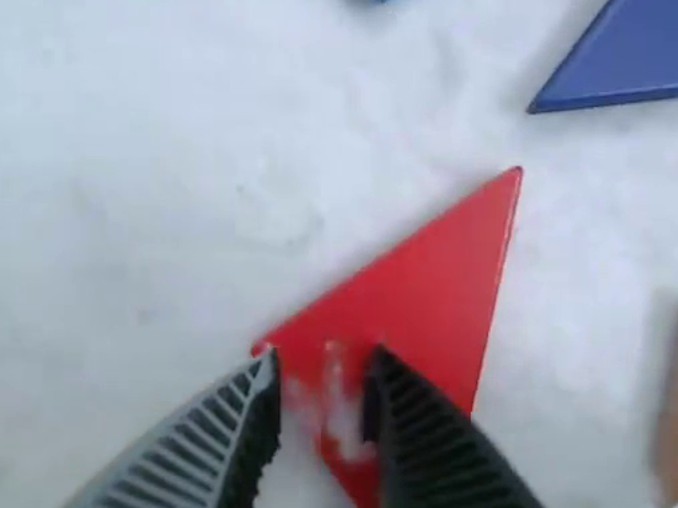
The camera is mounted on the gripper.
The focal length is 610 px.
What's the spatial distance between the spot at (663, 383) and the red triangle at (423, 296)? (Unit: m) 0.055 m
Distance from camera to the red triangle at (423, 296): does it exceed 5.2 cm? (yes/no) yes
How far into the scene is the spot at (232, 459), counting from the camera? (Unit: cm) 9.7 cm
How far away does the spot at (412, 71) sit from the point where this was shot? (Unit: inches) 4.6 in
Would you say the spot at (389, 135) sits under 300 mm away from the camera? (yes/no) yes
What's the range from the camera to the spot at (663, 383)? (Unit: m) 0.132 m
